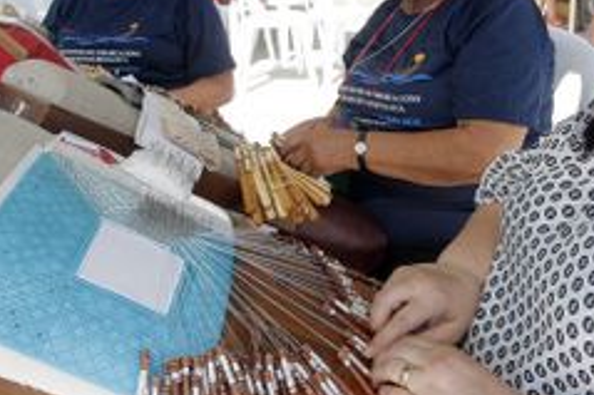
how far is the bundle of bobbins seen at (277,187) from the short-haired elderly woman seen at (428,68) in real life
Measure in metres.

0.479

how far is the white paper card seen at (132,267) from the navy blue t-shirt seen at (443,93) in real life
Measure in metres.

0.828

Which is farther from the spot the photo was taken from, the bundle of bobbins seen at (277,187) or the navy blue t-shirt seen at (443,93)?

navy blue t-shirt

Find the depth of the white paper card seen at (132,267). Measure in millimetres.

922

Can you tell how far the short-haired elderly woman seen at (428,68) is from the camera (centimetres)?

165.3

